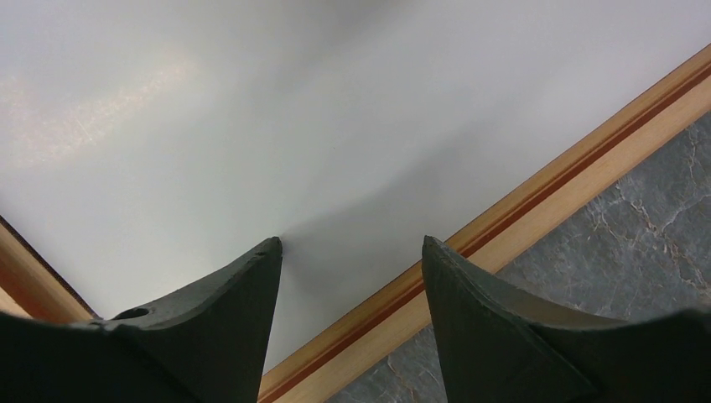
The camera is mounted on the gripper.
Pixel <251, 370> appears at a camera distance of 0.106m.
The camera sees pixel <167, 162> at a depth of 0.143m.
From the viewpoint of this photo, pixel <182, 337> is 0.065m away.
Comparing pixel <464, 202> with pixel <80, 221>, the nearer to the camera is pixel <80, 221>.
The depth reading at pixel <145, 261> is 0.145m.
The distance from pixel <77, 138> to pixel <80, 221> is 0.031m.
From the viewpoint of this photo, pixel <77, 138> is 0.136m away.
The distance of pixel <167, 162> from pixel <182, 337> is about 0.098m.
